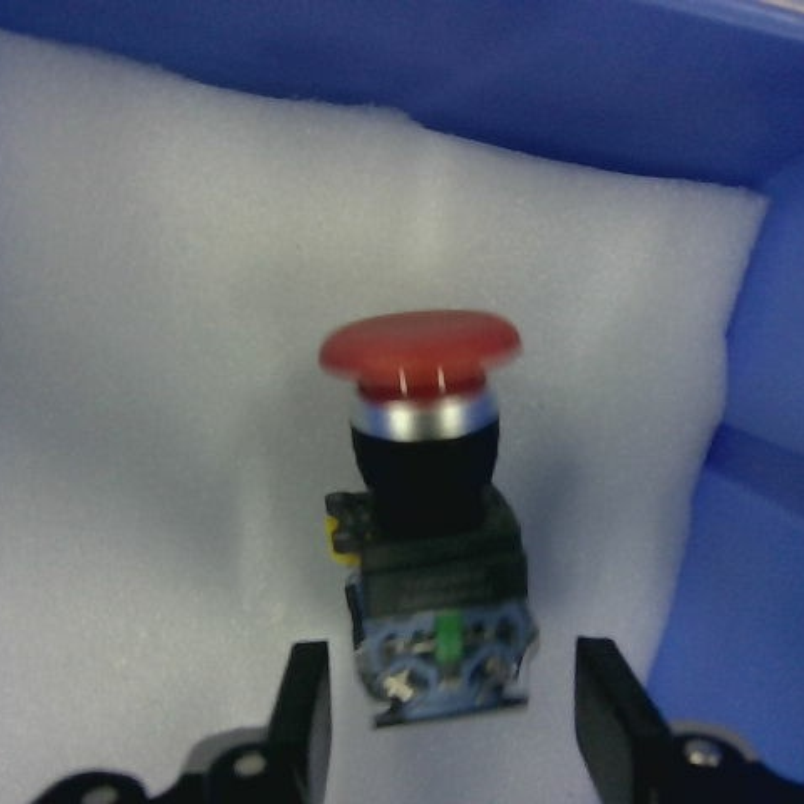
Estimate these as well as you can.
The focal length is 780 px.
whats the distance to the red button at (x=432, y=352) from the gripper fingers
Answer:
0.068 m
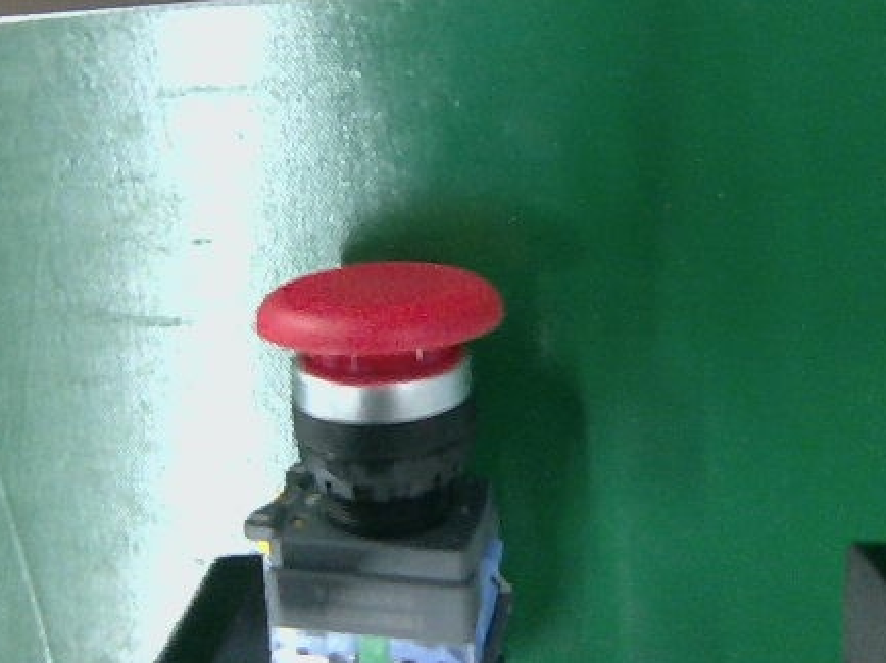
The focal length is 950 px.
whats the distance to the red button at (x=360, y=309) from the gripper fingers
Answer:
0.056 m
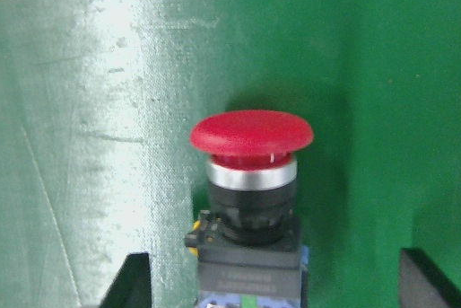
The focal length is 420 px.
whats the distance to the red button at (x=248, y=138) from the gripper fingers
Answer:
0.058 m
